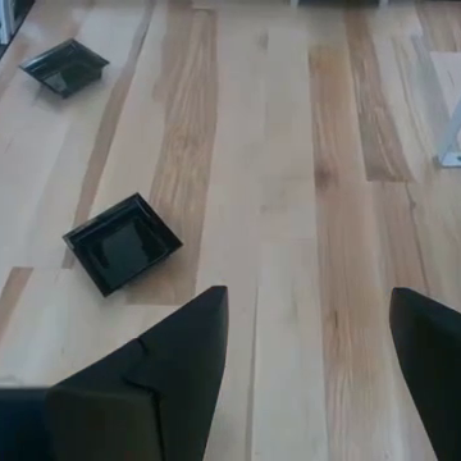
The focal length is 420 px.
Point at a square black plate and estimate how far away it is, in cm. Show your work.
Position in the image: (123, 241)
Edge pixels: (83, 267), (160, 217)
Apparent size = √((160 - 83)² + (267 - 217)²) = 92 px
True size ≈ 6.2 cm
Depth = focal length × true size / apparent size = 420 × 6.2 / 92 = 28.3 cm
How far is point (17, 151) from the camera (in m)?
0.360
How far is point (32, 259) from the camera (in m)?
0.302
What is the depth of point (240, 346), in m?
0.270
